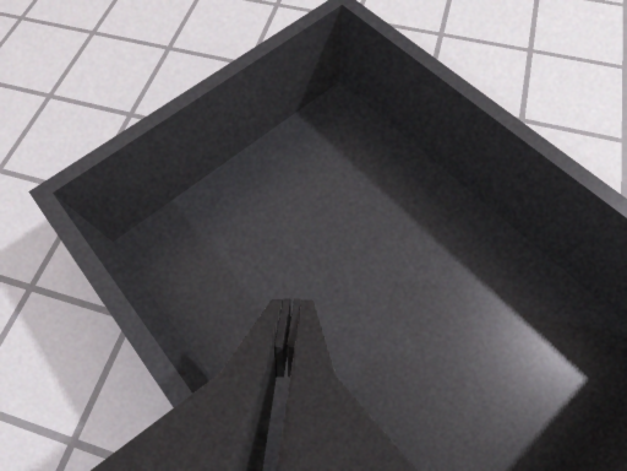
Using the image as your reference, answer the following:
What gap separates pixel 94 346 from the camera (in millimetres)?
186

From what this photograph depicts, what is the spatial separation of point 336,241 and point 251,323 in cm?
5.4

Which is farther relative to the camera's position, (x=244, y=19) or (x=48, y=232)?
(x=244, y=19)

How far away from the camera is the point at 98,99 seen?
24.2 centimetres

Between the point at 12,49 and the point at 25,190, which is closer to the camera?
the point at 25,190

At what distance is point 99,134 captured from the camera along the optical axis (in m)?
0.232

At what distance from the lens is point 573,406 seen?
0.167 metres

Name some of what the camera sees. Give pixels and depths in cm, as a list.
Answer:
- bin (385, 239): 19.8 cm

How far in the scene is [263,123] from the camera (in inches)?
8.55

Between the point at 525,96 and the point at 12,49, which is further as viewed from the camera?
the point at 12,49

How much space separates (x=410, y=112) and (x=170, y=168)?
0.118 metres

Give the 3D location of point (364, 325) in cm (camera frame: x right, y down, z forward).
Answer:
(2.2, 3.9, 18.2)

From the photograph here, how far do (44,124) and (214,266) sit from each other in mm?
137

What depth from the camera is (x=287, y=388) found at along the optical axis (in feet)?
0.568

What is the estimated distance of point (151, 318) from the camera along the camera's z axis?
15.4 cm

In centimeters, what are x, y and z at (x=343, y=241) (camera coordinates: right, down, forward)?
(1.4, 0.3, 19.9)

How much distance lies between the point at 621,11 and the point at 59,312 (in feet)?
1.173

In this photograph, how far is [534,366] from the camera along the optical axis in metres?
0.174
